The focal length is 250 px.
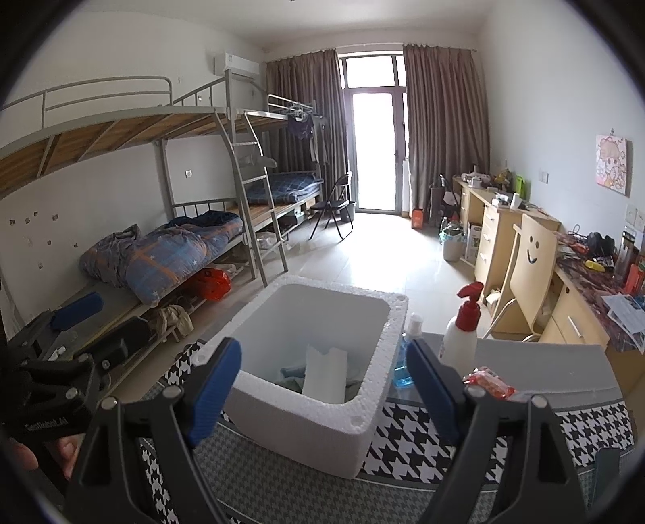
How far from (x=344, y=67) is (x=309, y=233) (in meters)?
2.668

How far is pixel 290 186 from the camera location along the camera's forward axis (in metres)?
3.126

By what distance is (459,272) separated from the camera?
6.743ft

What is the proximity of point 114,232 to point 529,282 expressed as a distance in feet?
9.532

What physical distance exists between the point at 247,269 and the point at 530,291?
224.5 cm

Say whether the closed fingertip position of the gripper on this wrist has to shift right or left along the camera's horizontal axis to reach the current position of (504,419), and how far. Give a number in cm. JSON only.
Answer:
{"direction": "right", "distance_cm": 5.9}

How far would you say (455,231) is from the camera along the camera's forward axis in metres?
2.176

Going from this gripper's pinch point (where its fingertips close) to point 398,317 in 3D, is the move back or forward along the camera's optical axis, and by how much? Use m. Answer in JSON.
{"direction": "forward", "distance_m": 0.114}

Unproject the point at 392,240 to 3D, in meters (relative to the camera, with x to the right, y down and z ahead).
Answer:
(0.798, -0.401, 2.776)

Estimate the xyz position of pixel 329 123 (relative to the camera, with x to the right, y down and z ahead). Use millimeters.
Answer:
(87, -2204, 3106)

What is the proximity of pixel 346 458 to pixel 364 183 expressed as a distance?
3817 mm

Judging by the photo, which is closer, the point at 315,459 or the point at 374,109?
the point at 315,459

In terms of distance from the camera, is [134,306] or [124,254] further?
[124,254]

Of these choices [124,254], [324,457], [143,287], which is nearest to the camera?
[324,457]

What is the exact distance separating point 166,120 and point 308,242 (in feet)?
6.670

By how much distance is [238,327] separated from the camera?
24.6cm

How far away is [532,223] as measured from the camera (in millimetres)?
775

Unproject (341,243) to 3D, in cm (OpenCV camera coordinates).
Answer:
(20.3, -35.3, 276.4)

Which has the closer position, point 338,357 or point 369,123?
point 338,357

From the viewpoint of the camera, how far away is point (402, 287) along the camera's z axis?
6.347 feet

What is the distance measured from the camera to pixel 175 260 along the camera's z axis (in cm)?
114.7

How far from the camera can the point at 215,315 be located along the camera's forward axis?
5.614 ft

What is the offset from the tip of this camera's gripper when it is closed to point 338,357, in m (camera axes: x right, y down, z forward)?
(0.019, 0.071, 0.183)

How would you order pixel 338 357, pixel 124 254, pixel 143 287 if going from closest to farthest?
pixel 338 357 < pixel 143 287 < pixel 124 254

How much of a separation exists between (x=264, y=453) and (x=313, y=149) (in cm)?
337.2

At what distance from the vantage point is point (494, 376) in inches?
11.61

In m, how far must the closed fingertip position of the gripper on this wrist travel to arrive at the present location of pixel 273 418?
0.103
